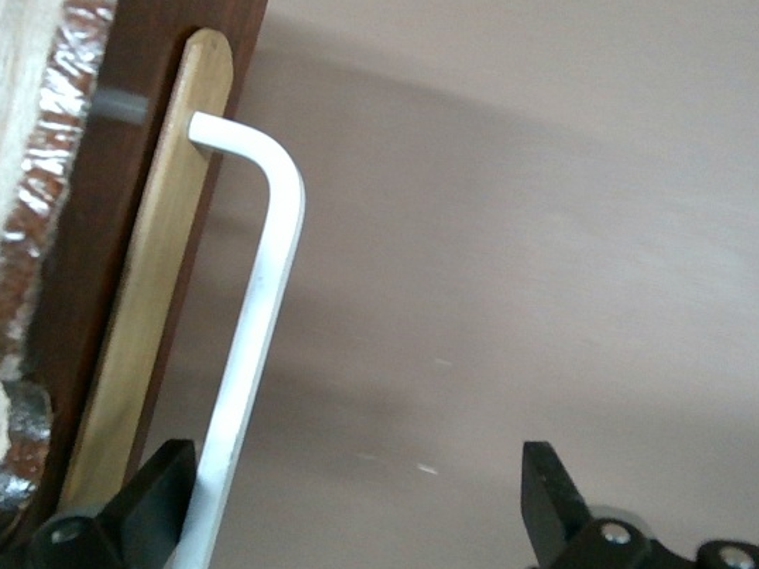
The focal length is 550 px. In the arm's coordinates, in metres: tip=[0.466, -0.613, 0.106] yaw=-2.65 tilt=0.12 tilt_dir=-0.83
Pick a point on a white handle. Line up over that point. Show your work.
White handle: pixel (216, 133)
Going straight down, the gripper lands at: (382, 392)
Offset right in the image ≈ -0.030 m
Offset up in the image ≈ 0.093 m
Image right, in the arm's axes = (cos(yaw), sin(yaw)) = (cos(-2.65), sin(-2.65)) = (-0.882, -0.472)
Image up, in the arm's axes = (-sin(yaw), cos(yaw)) = (0.472, -0.882)
Move = offset right × image right + offset up × image up = -0.030 × (-0.882, -0.472) + 0.093 × (0.472, -0.882) = (0.070, -0.068) m
Target = tip + move = (0.466, -0.613) + (0.070, -0.068) = (0.536, -0.681) m
Length of the move = √(0.070² + (-0.068)²) = 0.098 m
Lined up to begin with (within 0.02 m)? 0.098 ≥ 0.02, so no
